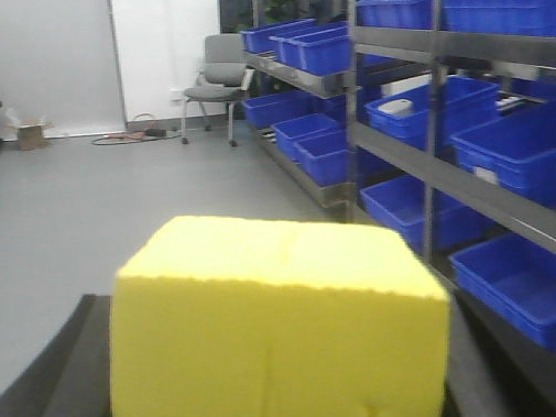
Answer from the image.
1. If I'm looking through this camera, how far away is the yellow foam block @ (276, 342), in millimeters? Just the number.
78
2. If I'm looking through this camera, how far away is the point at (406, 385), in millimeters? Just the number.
81
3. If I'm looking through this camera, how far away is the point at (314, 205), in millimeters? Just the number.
2877
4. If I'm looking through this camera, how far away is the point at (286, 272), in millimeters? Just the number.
79
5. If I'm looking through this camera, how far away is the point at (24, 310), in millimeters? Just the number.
2062
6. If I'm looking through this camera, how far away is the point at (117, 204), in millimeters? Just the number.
3038
